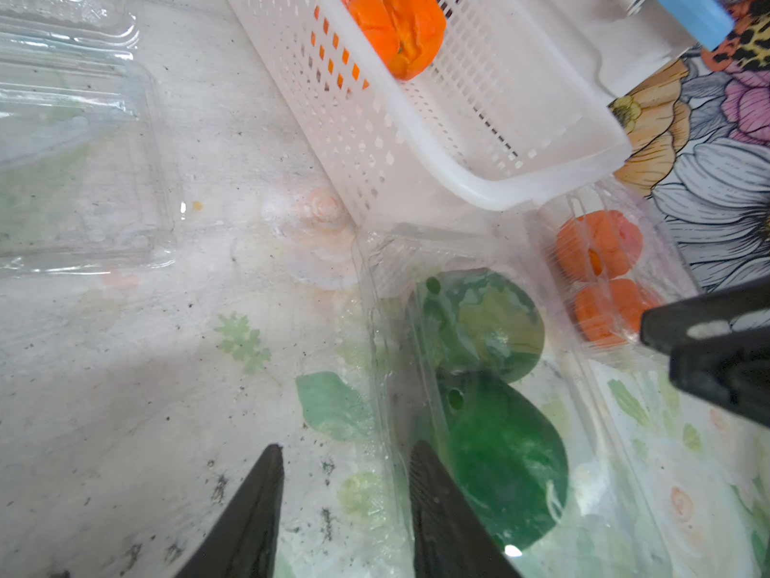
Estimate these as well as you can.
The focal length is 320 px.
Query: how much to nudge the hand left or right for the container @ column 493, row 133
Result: It's 15.3 centimeters to the right.
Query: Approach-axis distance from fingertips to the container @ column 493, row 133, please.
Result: Roughly 31.3 centimeters.
